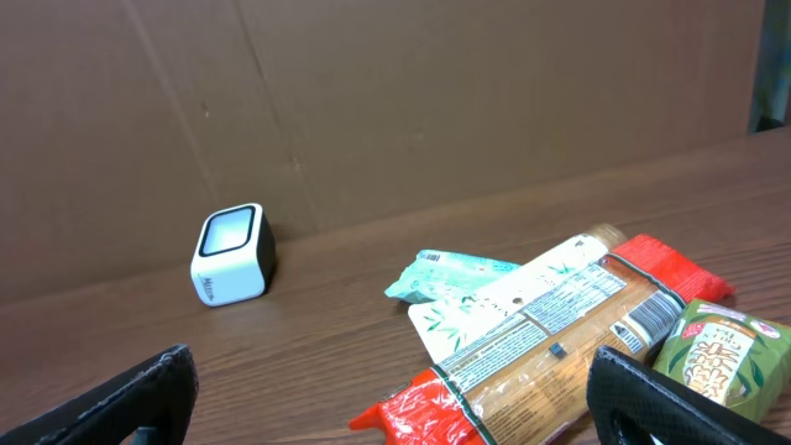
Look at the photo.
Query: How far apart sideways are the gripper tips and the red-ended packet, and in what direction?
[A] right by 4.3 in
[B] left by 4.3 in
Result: [A] right by 4.3 in
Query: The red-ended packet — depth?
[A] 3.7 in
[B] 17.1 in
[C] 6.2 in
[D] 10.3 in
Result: [D] 10.3 in
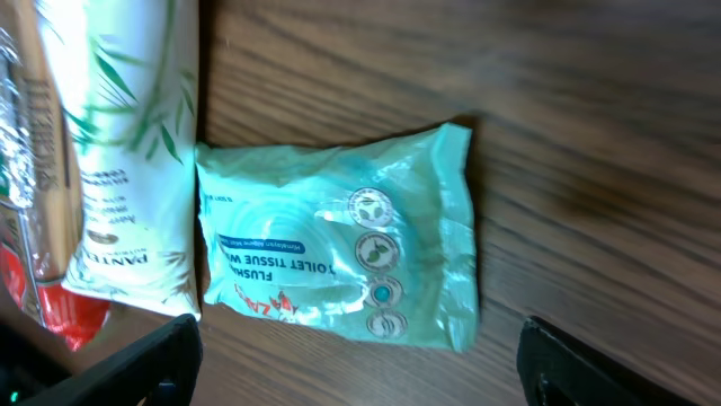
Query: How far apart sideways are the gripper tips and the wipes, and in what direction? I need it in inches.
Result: left by 0.3 in
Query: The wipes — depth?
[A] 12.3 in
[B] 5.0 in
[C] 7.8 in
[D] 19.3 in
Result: [B] 5.0 in
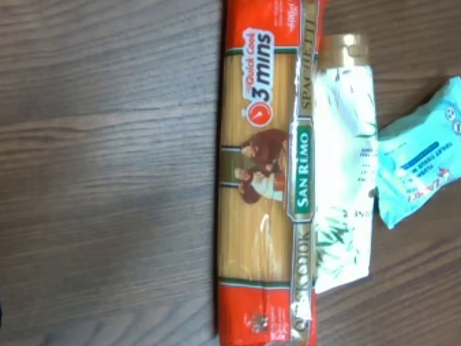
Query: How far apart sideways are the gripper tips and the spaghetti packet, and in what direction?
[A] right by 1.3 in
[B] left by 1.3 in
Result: [A] right by 1.3 in
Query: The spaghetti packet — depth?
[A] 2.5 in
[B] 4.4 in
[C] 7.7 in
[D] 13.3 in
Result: [D] 13.3 in
